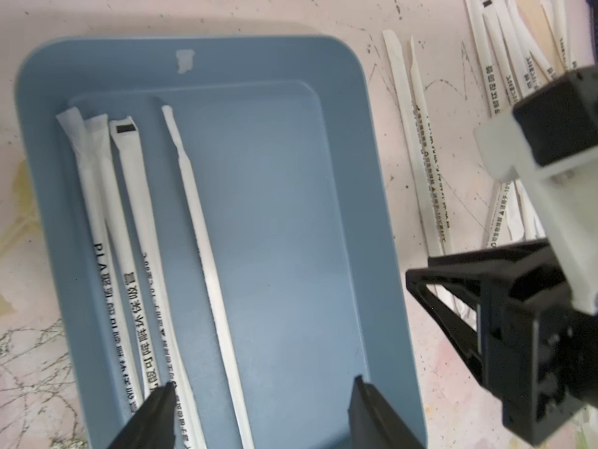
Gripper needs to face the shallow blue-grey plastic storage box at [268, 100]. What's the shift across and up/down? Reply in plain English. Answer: 0.2 centimetres right and 5.9 centimetres up.
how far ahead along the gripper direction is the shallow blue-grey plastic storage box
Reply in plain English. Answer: 16.9 centimetres forward.
